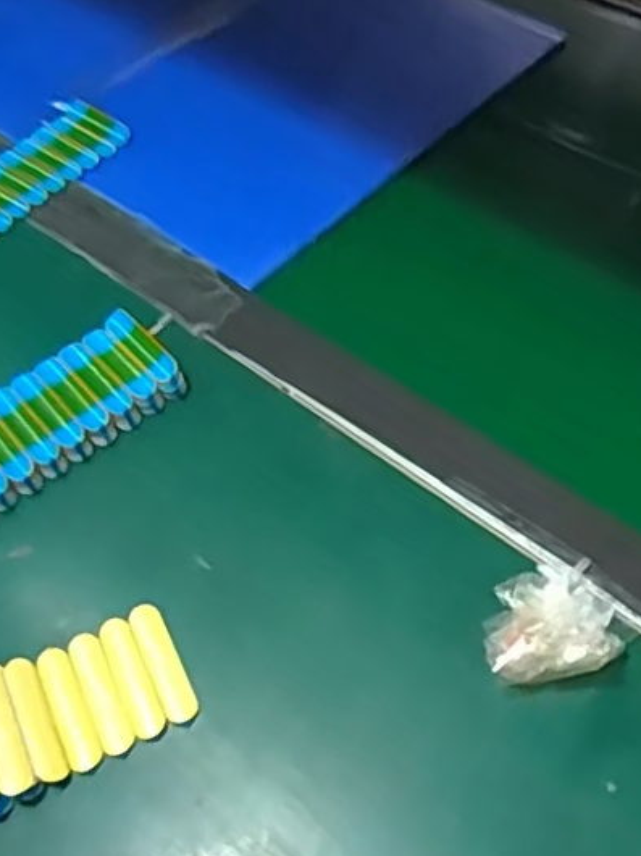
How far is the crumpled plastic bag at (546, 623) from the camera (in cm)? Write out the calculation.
Edges: (483, 641), (624, 642)
Real size ≈ 6.3 cm
Size in the image = √((624 − 483)² + (642 − 641)²) = 141 px
Focal length ≈ 920 px
Distance = focal length × real size ÷ size in the image = 920 × 6.3 ÷ 141 = 41.1 cm
